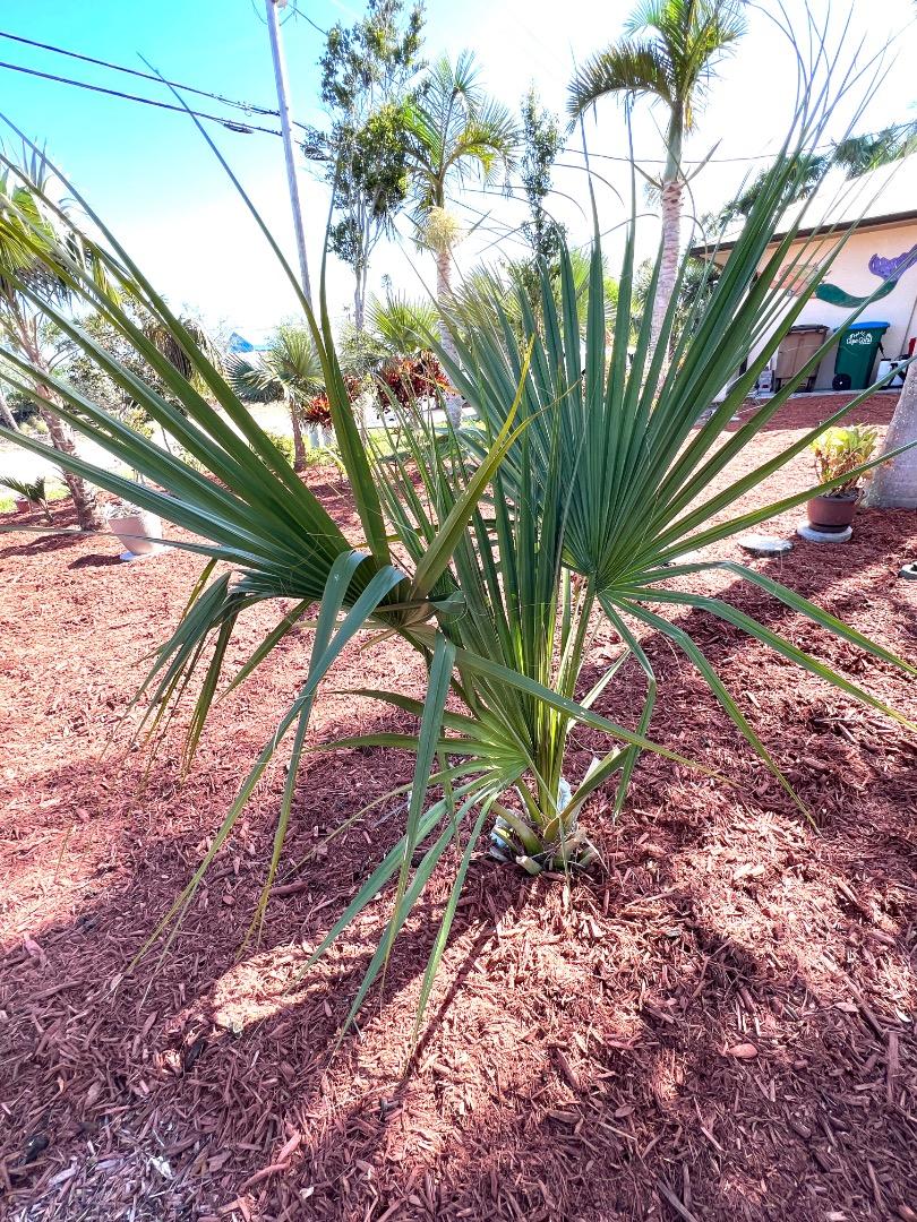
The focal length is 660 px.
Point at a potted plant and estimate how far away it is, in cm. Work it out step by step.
Location: (836, 466)
Endpoints: (825, 530), (853, 424)
Apparent size = sqrt((853 - 825)**2 + (530 - 424)**2) = 110 px
Actual size ~ 59.9 cm
Distance = focal length * actual size / apparent size = 660 * 59.9 / 110 = 359.4 cm
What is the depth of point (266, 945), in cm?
196.8
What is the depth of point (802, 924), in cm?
189.3
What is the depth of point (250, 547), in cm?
146.7
